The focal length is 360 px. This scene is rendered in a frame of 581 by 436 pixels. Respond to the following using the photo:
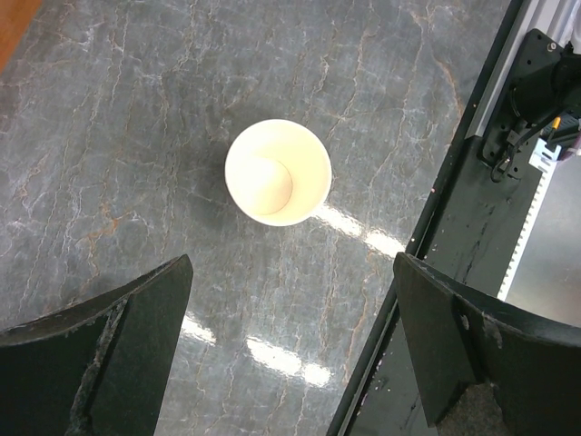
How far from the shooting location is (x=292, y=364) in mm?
382

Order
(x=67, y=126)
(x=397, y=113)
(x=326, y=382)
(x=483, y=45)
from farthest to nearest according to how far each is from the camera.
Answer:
(x=483, y=45) → (x=397, y=113) → (x=326, y=382) → (x=67, y=126)

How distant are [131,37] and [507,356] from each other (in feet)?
1.347

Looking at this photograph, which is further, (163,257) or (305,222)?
(305,222)

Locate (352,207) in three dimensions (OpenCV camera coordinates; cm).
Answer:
(6.5, -1.3, 40.6)

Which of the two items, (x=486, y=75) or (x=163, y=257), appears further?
(x=486, y=75)

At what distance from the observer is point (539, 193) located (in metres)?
0.468

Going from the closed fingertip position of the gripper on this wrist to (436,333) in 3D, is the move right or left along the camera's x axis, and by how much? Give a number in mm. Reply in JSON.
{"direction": "right", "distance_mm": 43}

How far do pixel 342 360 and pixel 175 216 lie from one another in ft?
0.784

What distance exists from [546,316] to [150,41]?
58.0 centimetres

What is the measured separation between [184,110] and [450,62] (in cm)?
33.1

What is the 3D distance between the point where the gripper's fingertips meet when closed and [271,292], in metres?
0.239

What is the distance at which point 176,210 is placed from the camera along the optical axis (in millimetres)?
359

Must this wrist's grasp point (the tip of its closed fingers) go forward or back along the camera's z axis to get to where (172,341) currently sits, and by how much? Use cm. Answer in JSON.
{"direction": "back", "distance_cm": 2.3}

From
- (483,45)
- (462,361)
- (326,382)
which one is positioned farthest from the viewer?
(483,45)

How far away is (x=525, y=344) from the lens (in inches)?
2.55

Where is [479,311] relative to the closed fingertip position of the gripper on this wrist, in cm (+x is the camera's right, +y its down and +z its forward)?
(4.6, 0.3, -6.5)

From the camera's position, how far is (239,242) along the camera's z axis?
0.373 meters

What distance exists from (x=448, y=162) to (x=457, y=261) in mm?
123

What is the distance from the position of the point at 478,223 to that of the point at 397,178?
12.4 centimetres

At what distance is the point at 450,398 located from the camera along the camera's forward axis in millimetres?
96

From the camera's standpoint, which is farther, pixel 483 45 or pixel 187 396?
pixel 483 45

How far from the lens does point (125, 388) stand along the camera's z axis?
0.092 meters

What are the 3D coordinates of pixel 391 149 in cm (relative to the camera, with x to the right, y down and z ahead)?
(11.3, -8.3, 42.0)

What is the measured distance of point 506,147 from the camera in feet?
1.464

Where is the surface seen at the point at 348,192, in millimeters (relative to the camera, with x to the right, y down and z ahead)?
(59, -31, 405)

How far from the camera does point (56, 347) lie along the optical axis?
0.214 feet
